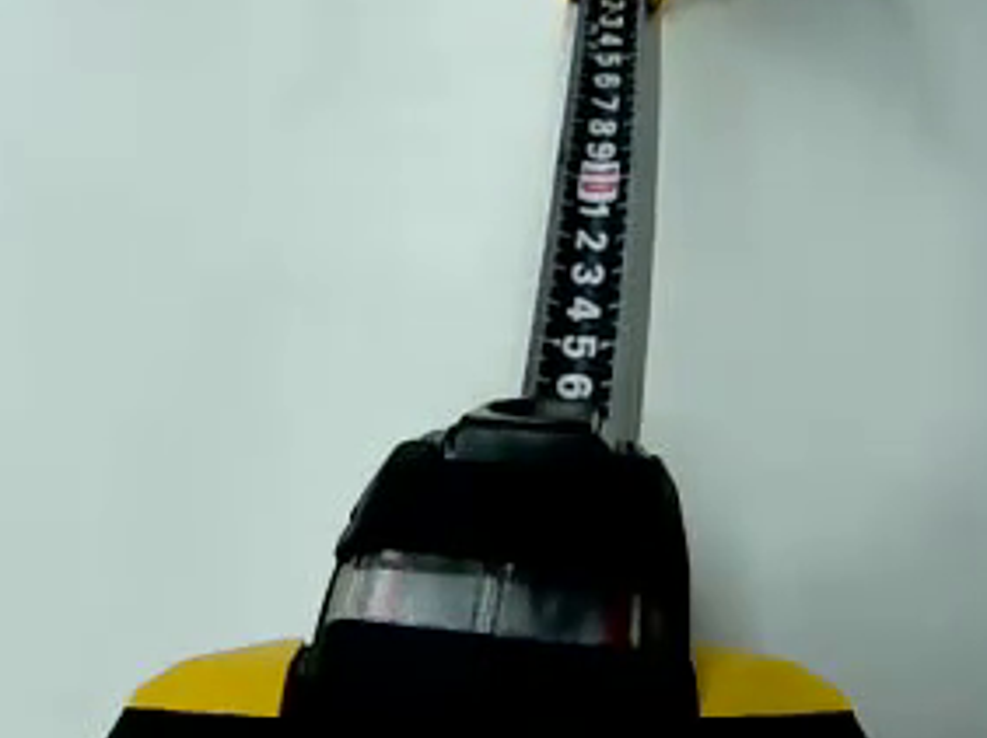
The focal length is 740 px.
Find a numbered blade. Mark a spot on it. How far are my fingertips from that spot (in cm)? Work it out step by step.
Where the fingertips would meet: at (530, 656), depth ≈ 11.6 cm
Numbered blade: at (586, 351), depth ≈ 18.2 cm
Forward = object depth − fingertip depth = 18.2 − 11.6 = 6.6 cm
Right of the fingertips ≈ 1.5 cm
Down from the fingertips ≈ -4.8 cm
Straight-line distance = √(forward² + right² + down²) = √(6.6² + 1.5² + (-4.8)²) = 8.3 cm
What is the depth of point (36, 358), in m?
0.201
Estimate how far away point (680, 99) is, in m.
0.230
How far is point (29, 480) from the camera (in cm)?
17.8
